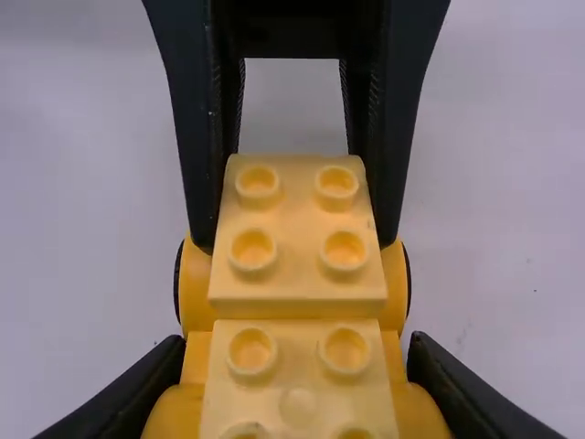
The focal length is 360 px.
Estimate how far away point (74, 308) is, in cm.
11.3
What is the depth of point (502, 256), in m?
0.129
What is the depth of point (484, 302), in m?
0.117
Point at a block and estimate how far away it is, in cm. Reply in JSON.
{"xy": [287, 379], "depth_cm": 6.1}
